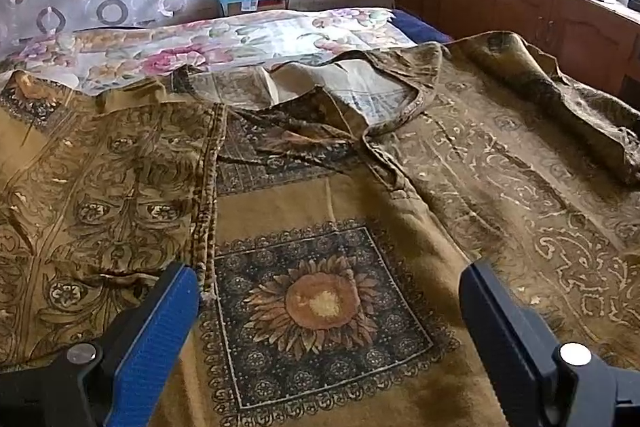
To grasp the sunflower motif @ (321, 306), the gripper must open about 5.8 cm.
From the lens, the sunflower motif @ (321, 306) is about 17.5 cm away.
